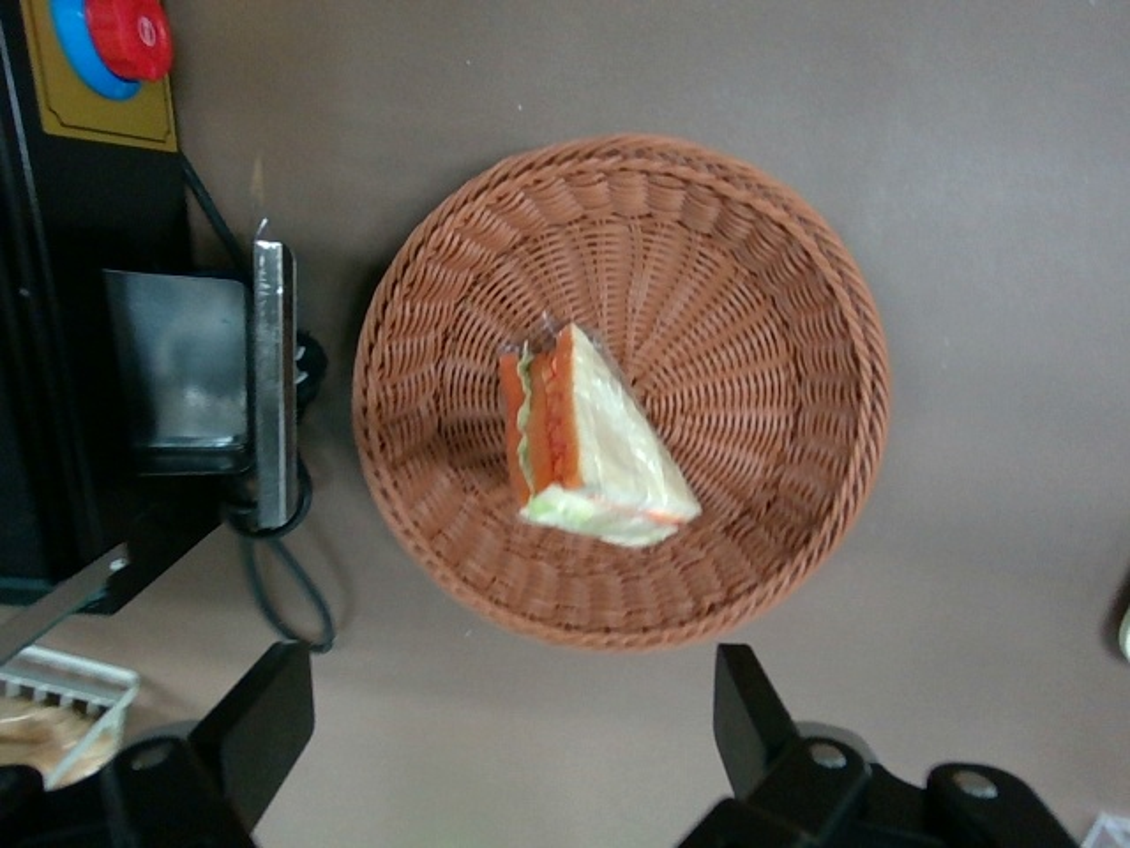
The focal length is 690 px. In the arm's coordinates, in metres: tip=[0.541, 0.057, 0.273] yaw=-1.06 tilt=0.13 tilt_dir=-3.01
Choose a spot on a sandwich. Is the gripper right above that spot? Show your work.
Sandwich: at (592, 444)
Spot straight below the gripper: (557, 450)
Offset right in the picture ≈ 0.016 m
Offset up in the picture ≈ 0.002 m
Picture right, in the arm's axes = (cos(yaw), sin(yaw)) = (cos(-1.06), sin(-1.06)) = (0.489, -0.872)
Picture up, in the arm's axes = (-sin(yaw), cos(yaw)) = (0.872, 0.489)
Move = offset right × picture right + offset up × picture up = 0.016 × (0.489, -0.872) + 0.002 × (0.872, 0.489) = (0.010, -0.013) m
Goal = tip + move = (0.541, 0.057) + (0.010, -0.013) = (0.551, 0.044) m
Distance to move = √(0.010² + (-0.013)²) = 0.016 m
Lined up (within 0.02 m)? 0.016 < 0.02, so yes
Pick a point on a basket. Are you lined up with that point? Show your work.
Basket: at (777, 318)
Spot straight below the gripper: (557, 450)
Offset right in the picture ≈ 0.122 m
Offset up in the picture ≈ 0.048 m
Picture right, in the arm's axes = (cos(yaw), sin(yaw)) = (cos(-1.06), sin(-1.06)) = (0.489, -0.872)
Picture up, in the arm's axes = (-sin(yaw), cos(yaw)) = (0.872, 0.489)
Move = offset right × picture right + offset up × picture up = 0.122 × (0.489, -0.872) + 0.048 × (0.872, 0.489) = (0.102, -0.083) m
Goal = tip + move = (0.541, 0.057) + (0.102, -0.083) = (0.643, -0.026) m
Distance to move = √(0.102² + (-0.083)²) = 0.132 m
Lined up (within 0.02 m)? 0.132 ≥ 0.02, so no
